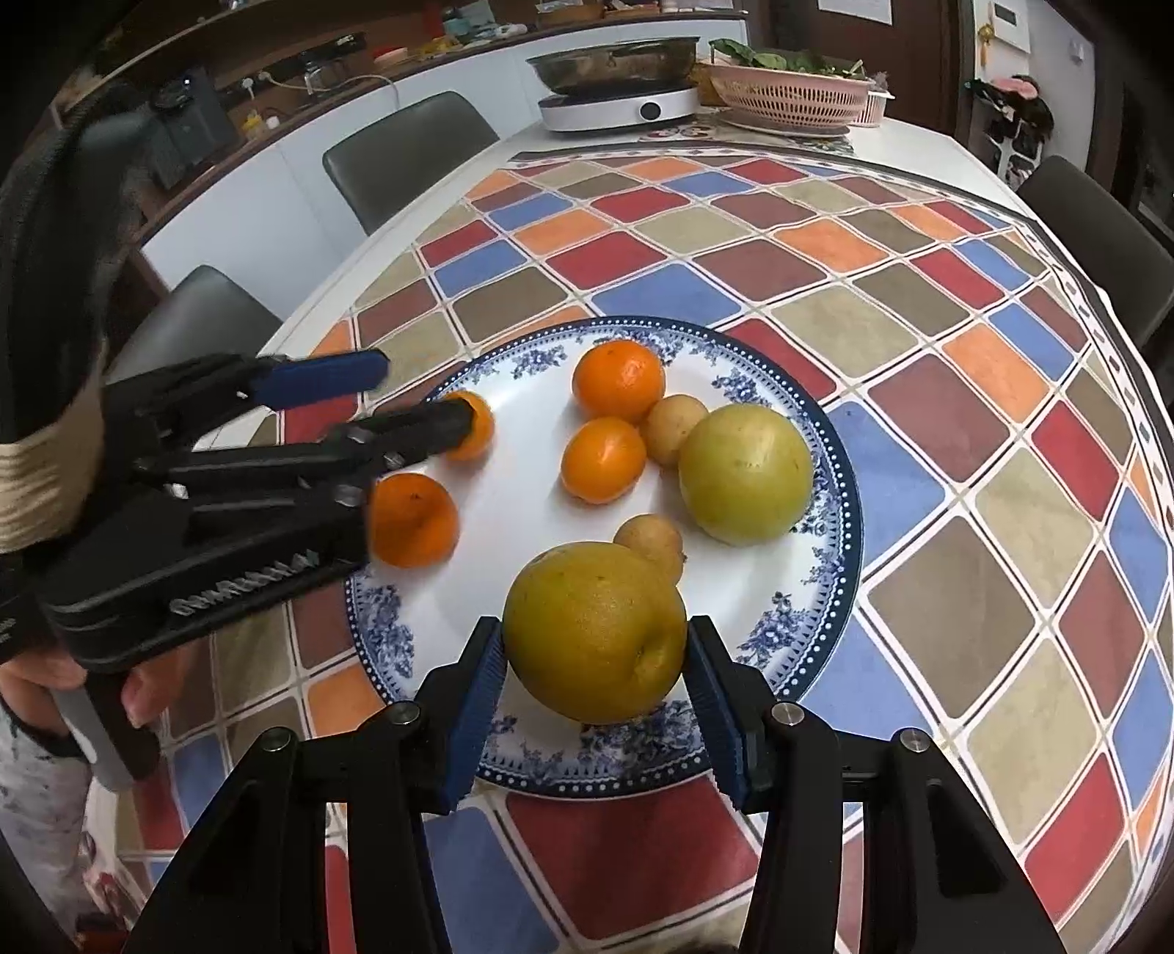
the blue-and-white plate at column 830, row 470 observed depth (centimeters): 15.8
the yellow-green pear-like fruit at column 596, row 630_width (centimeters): 4.7
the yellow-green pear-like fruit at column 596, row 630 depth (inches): 4.0
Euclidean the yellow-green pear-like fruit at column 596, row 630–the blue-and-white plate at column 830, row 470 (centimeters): 11.5
